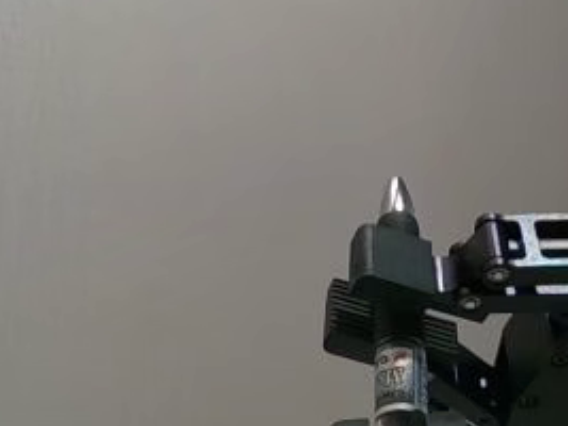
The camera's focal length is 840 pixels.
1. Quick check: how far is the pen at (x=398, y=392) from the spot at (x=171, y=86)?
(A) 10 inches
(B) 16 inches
A
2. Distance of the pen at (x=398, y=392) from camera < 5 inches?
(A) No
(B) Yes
A
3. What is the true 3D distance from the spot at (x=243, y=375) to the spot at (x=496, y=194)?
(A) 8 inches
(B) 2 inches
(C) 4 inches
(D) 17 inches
A
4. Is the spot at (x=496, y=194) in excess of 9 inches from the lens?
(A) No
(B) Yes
B
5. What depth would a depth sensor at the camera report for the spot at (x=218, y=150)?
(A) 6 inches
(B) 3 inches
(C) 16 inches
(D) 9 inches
C
